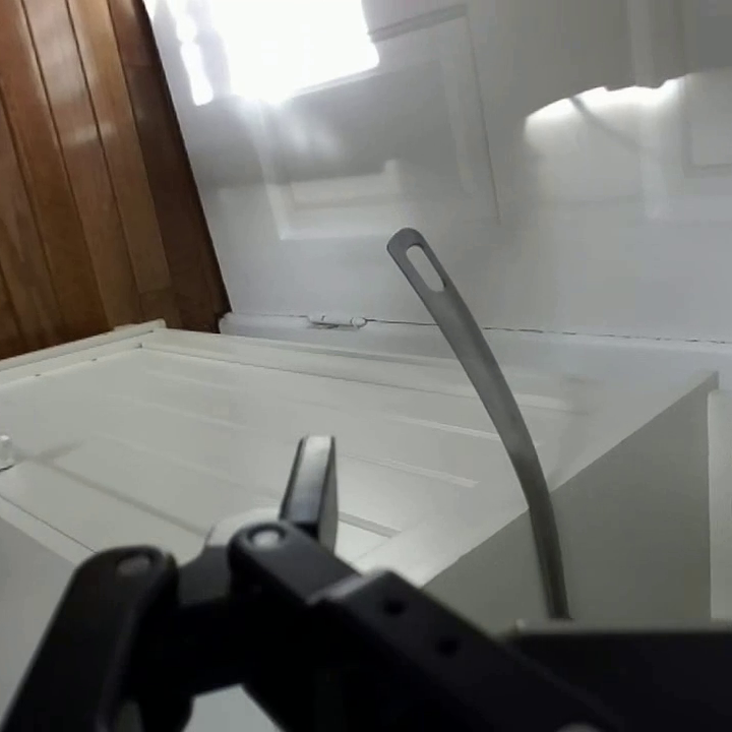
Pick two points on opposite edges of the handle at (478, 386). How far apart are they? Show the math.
Real size ≈ 18.7 cm
Endpoints: (408, 228), (565, 580)
Apparent size = √((565 - 408)² + (580 - 228)²) = 385 px
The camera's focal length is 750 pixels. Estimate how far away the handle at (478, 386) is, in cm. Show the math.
Distance from the camera = focal length × real size / apparent size = 750 × 18.7 / 385 = 36.4 cm
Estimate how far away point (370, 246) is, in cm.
90.4
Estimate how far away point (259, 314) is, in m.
1.118
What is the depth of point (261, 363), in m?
0.758
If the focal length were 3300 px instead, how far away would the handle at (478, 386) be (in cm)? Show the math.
Distance from the camera = focal length × real size / apparent size = 3300 × 18.7 / 385 = 160.3 cm
